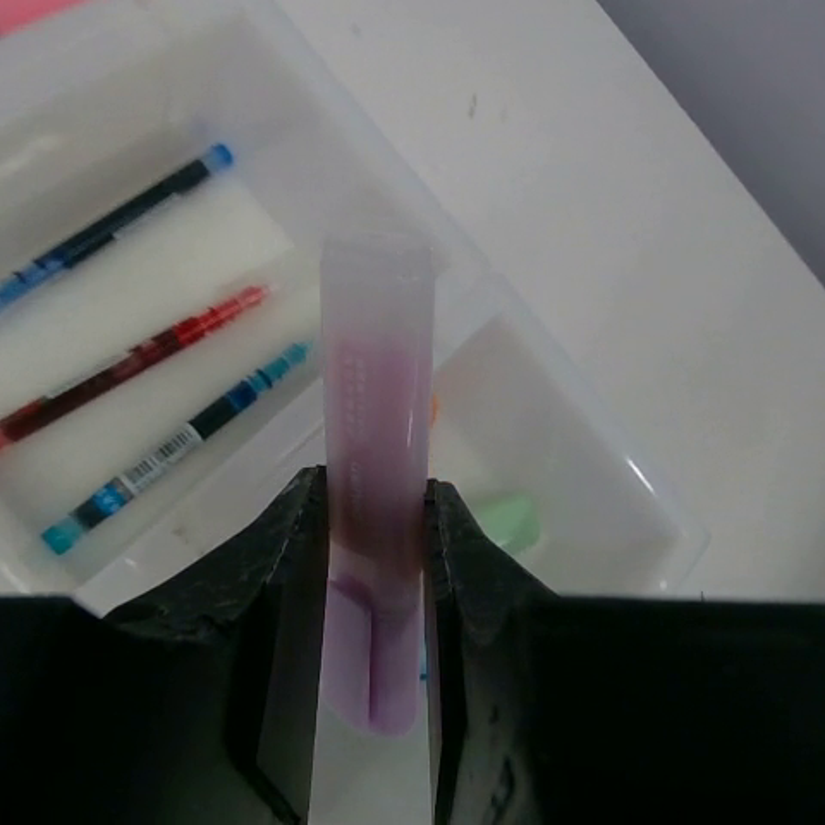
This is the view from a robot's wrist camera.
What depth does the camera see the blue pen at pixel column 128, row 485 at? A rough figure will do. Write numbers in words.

twenty-three centimetres

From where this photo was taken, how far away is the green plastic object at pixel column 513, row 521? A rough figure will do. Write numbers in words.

twenty-eight centimetres

